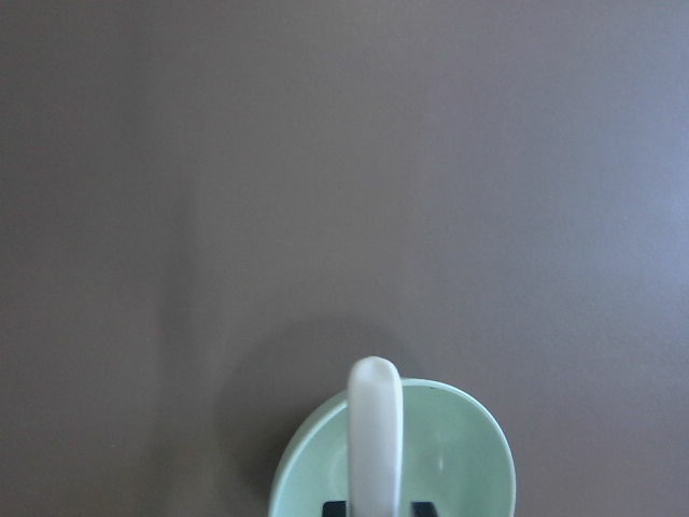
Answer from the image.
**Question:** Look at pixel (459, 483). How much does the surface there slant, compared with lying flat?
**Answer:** 36°

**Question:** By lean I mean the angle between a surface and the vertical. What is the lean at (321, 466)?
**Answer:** 67°

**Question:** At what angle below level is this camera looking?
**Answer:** 71°

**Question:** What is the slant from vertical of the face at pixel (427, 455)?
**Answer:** 72°

